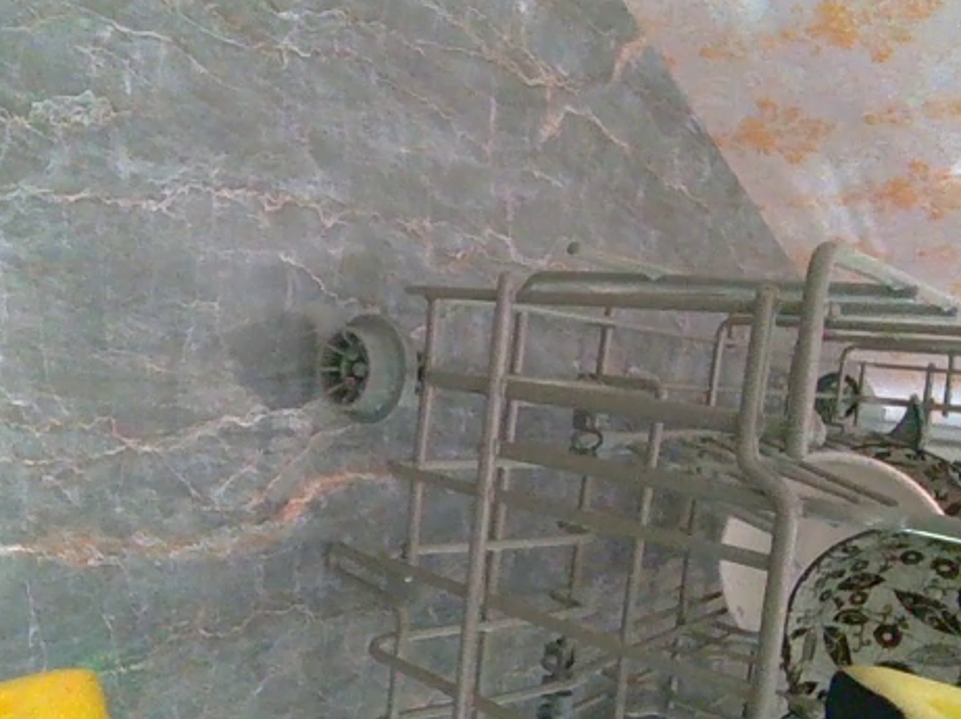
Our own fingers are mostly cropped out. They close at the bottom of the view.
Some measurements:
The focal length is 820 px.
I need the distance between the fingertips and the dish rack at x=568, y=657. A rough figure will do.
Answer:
That's about 33 centimetres.
